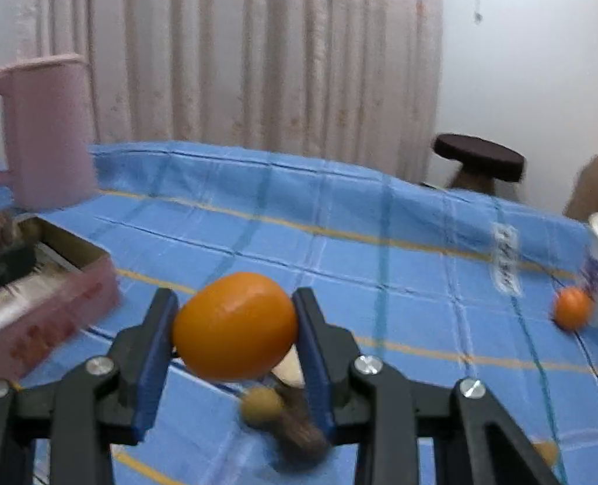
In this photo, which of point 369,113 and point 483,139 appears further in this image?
point 483,139

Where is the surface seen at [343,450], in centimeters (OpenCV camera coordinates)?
(3.2, 12.6, 19.0)

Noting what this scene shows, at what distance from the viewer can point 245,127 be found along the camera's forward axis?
1.381m

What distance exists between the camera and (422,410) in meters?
0.074

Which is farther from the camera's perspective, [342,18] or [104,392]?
[342,18]

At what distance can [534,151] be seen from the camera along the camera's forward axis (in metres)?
2.031

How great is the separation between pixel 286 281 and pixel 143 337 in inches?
9.99

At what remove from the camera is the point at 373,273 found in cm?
36.1

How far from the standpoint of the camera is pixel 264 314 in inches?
4.02

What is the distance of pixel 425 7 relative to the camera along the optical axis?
6.262 feet

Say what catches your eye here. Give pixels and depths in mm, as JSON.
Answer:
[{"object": "orange", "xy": [237, 326], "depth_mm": 98}]

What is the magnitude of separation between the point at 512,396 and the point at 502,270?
18.5 cm

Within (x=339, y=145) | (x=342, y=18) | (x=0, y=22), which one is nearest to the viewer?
(x=0, y=22)

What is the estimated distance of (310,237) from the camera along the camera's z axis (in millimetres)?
411

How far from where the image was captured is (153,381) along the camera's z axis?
0.256 feet

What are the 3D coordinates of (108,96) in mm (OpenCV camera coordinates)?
(-584, -455, 929)

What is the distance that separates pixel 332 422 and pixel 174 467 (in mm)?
148

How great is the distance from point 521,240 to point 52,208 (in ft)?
2.034
